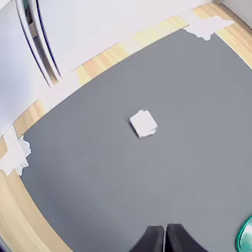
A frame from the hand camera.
Determine the distance from the spot at 35,212 to the white terminal @ 143,124. Answer in a sentence.

distance from the spot at 35,212 to the white terminal @ 143,124 is roughly 20.0 cm

Determine the distance from the spot at 32,164 to the spot at 84,67. Answer in a sentence.

distance from the spot at 32,164 to the spot at 84,67 is roughly 15.8 cm

Determine the distance from the spot at 152,35 to the spot at 217,34. Answer in a sentence.

distance from the spot at 152,35 to the spot at 217,34 is roughly 11.9 cm

